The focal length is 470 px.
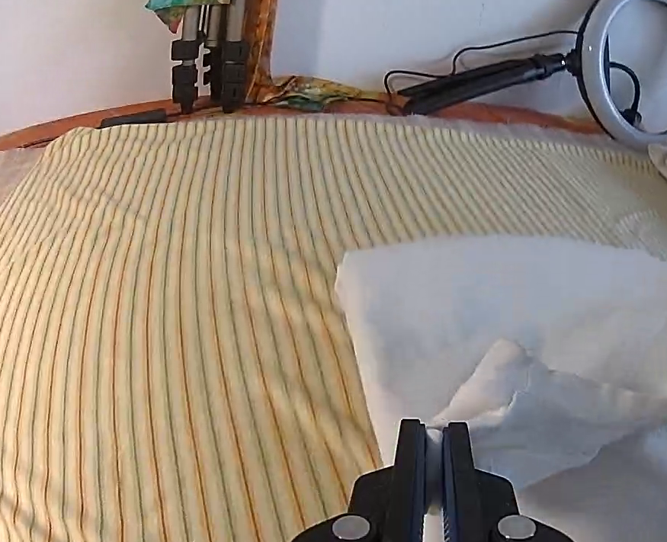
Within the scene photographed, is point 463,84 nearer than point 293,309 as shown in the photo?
No

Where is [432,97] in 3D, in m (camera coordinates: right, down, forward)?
(0.099, -0.188, 0.471)

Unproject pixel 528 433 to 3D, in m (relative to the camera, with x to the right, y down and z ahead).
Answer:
(0.062, 0.052, 0.134)

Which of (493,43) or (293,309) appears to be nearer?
(293,309)

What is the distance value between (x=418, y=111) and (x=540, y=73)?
160 millimetres

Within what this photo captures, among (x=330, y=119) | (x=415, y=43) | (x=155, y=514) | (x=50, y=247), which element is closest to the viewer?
(x=155, y=514)

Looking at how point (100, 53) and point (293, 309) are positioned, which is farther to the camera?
point (100, 53)

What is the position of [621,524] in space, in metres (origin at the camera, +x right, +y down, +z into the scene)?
(0.114, 0.104, 0.143)

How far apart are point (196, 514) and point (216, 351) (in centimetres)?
8.1

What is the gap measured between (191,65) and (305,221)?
240mm

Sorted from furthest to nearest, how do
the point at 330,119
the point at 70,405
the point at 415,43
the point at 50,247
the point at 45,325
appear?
the point at 415,43
the point at 330,119
the point at 50,247
the point at 45,325
the point at 70,405

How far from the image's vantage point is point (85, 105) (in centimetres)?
46.2

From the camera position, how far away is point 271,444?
18.1 centimetres

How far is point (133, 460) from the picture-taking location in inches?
6.73

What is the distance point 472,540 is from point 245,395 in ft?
0.469

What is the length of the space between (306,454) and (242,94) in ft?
1.214

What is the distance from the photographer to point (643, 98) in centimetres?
55.0

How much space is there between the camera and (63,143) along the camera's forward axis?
378 mm

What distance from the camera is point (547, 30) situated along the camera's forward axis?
488 mm

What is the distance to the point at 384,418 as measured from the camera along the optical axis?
7.06 inches

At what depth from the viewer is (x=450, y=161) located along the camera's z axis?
1.275 ft

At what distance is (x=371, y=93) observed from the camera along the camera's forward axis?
51.3cm

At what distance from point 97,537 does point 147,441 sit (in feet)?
0.157
